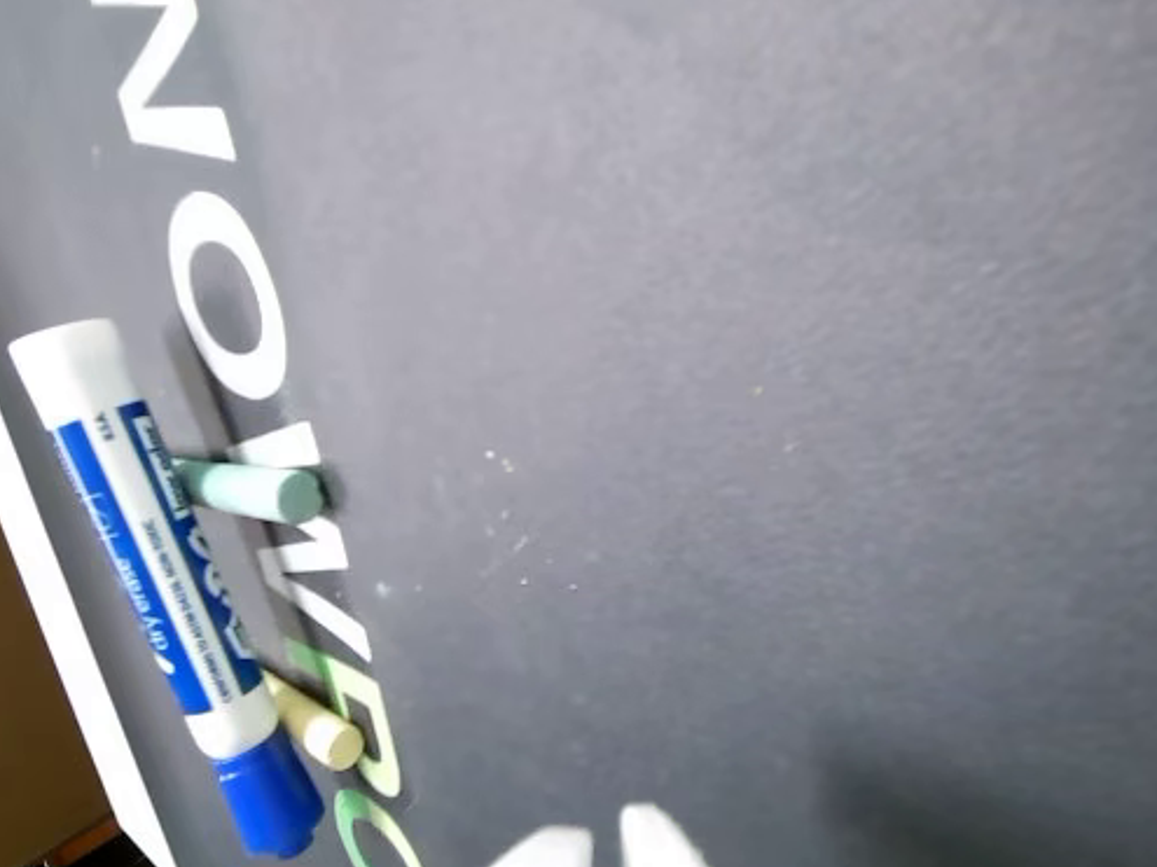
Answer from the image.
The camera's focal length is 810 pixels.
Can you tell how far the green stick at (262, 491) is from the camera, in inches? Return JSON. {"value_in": 5.8}
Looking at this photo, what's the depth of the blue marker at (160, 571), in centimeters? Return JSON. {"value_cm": 16.1}
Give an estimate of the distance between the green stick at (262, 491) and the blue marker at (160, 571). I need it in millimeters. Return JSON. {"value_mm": 33}
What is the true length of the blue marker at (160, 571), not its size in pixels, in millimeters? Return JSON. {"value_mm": 117}
